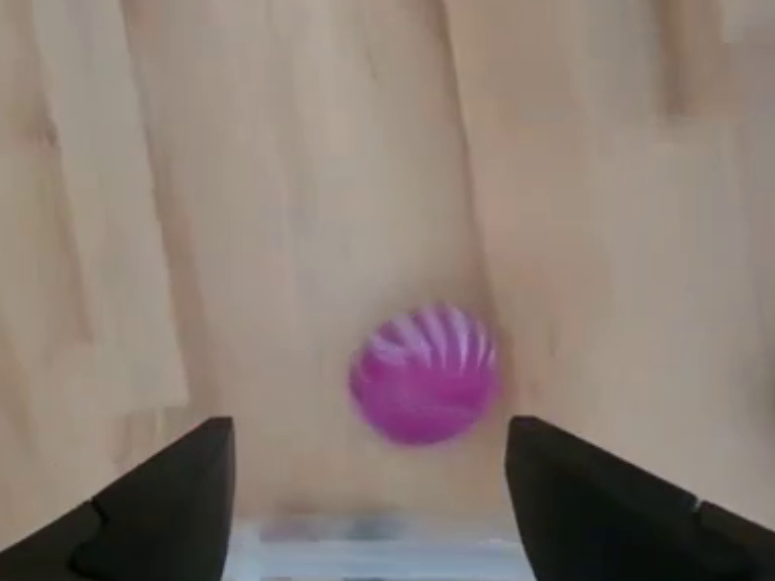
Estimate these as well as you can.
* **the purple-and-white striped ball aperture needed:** 52 millimeters
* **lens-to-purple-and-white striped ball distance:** 224 millimeters
